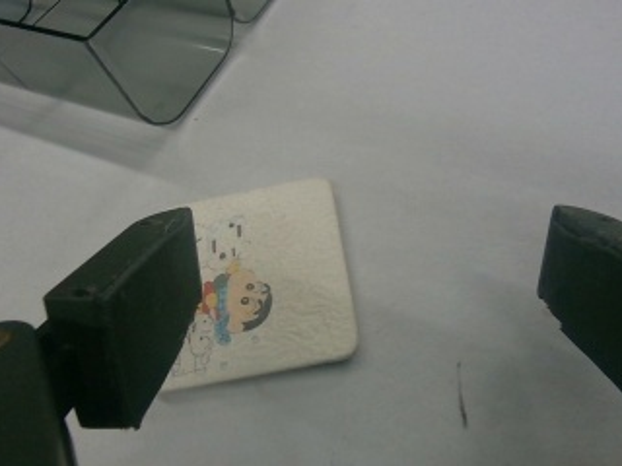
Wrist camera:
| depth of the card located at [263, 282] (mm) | 130 |
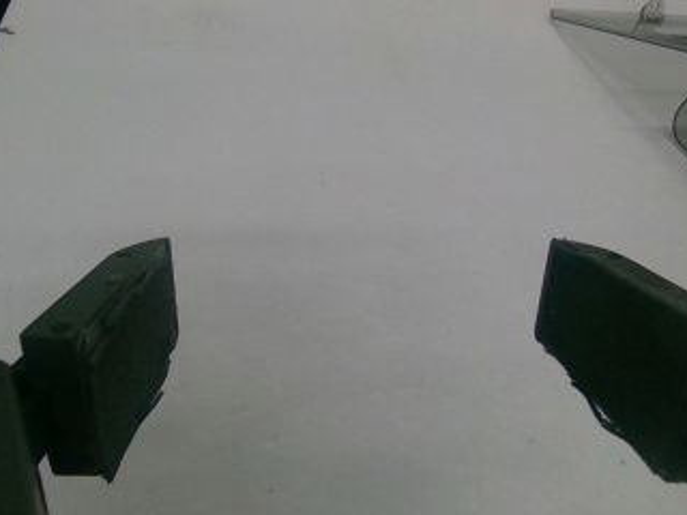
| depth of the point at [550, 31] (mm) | 334 |
